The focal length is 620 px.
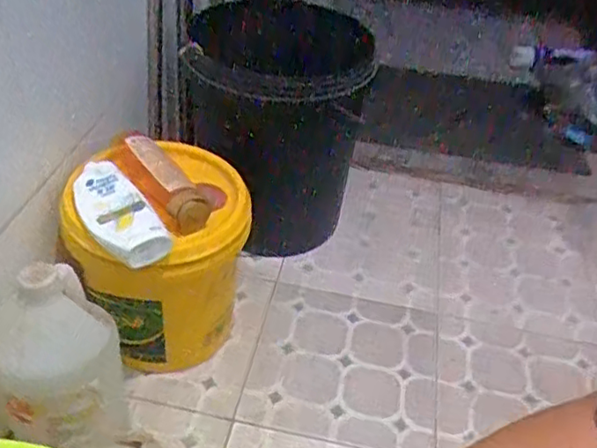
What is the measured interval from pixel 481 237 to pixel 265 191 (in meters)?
0.451

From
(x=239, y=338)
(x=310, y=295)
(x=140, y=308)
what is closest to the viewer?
(x=140, y=308)

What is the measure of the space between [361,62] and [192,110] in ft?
1.090

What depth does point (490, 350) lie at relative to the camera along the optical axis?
3.462 feet

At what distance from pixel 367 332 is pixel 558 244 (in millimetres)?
461

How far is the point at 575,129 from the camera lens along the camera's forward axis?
1.548m

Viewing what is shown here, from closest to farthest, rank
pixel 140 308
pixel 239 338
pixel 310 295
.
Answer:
pixel 140 308 → pixel 239 338 → pixel 310 295

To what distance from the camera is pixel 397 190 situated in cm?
137.0

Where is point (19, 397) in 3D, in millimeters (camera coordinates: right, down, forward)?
(-379, 235, 839)

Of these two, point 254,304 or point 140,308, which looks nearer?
point 140,308

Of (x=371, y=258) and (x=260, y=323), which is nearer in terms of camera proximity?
(x=260, y=323)

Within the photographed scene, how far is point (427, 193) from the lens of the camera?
4.423 feet

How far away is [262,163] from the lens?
1175 millimetres

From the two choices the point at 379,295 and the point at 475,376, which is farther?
the point at 379,295

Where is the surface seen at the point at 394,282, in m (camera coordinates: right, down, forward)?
(0.179, 0.110, 1.157)

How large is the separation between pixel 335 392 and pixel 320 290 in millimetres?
219

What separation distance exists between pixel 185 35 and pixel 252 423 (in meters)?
0.678

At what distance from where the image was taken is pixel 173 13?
1.092 metres

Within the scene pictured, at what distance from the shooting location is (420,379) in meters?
1.000

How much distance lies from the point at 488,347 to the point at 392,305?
0.585 feet

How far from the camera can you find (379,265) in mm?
1162

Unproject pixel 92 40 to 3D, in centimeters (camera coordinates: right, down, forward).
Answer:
(-37.0, -32.9, 110.7)

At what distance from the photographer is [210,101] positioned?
1.134m
